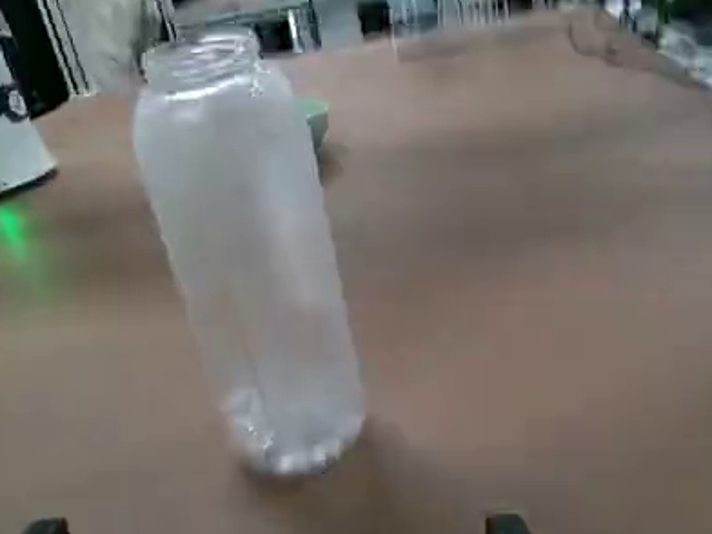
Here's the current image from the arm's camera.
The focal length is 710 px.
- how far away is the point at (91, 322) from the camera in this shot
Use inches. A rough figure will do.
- roughly 24 inches
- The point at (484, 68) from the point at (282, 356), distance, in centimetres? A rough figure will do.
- roughly 93 centimetres
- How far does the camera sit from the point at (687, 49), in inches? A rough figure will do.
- roughly 41 inches
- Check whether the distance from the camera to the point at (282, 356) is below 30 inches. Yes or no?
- yes
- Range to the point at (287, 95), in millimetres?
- roughly 350 millimetres
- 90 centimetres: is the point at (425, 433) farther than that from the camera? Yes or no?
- no
